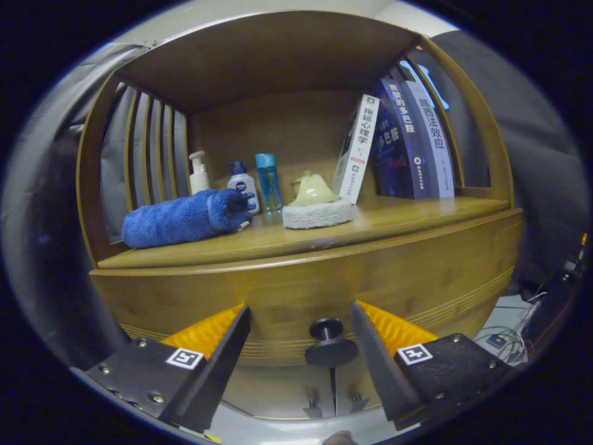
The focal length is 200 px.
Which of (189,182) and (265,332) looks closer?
(265,332)

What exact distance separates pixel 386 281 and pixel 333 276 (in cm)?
4.4

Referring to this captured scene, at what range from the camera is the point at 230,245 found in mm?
177

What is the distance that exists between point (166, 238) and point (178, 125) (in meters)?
0.43

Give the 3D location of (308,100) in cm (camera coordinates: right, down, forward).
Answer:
(3.1, -39.4, 46.9)

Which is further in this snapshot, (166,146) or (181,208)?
(166,146)

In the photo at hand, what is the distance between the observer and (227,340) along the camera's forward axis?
88mm

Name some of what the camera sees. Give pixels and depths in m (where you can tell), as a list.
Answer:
- white pump bottle [198, 177]: 0.406 m
- clear blue bottle [268, 181]
- rolled blue towel [185, 217]: 0.207 m
- countertop [394, 216]
- round dark knob [330, 343]: 0.109 m

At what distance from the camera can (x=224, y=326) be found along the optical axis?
10.6 centimetres

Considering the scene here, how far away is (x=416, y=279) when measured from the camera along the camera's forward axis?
14.1 centimetres

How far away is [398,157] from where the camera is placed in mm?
319

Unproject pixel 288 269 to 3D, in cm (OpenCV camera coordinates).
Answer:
(-0.6, 3.7, 13.7)

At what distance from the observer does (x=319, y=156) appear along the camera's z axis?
1.625 ft

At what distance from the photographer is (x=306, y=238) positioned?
16.1cm

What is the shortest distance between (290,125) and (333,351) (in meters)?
0.55

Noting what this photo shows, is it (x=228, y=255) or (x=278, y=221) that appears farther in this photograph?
(x=278, y=221)

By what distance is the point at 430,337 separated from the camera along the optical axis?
74 millimetres

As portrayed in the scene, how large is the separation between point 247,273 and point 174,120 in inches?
19.91
